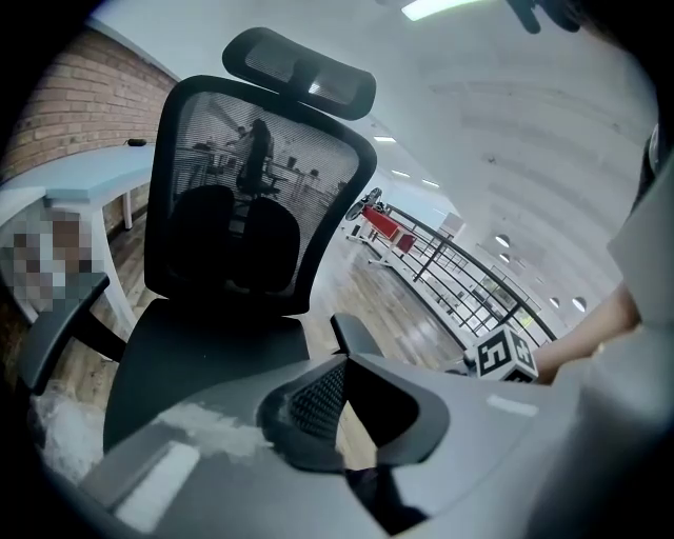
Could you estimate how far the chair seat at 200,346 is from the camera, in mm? 291 mm
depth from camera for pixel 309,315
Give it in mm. 1172 mm
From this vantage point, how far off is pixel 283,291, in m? 0.438 m
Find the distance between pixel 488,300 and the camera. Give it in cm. 191.1 cm
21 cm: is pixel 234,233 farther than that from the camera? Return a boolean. true
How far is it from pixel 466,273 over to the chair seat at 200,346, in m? 2.985 m
